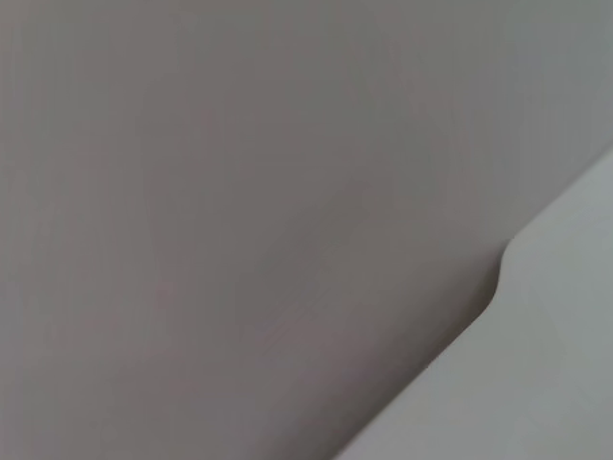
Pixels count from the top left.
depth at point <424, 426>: 15.5 inches
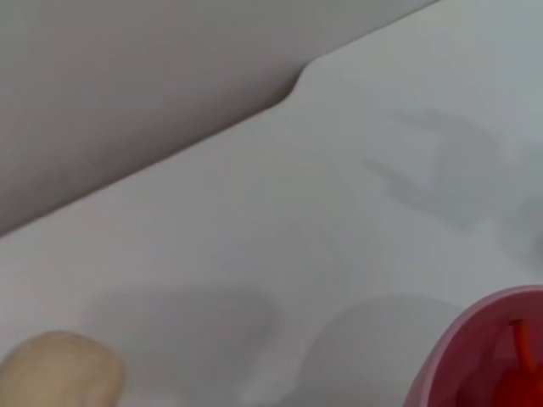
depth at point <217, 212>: 13.3 inches
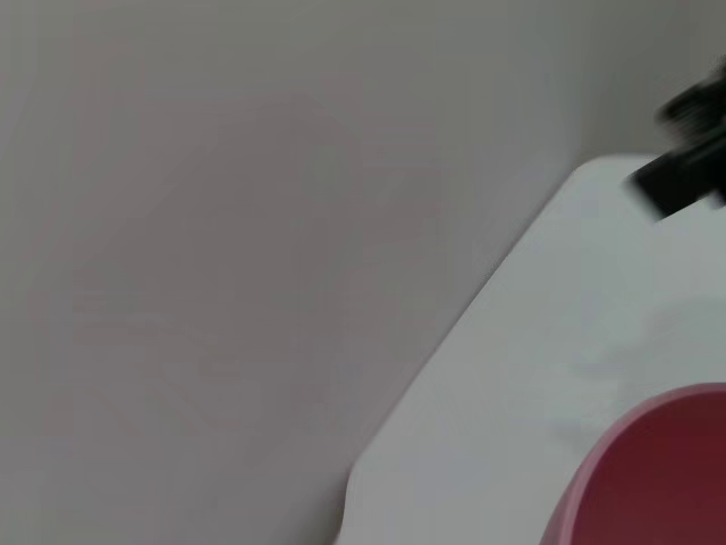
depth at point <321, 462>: 17.9 inches
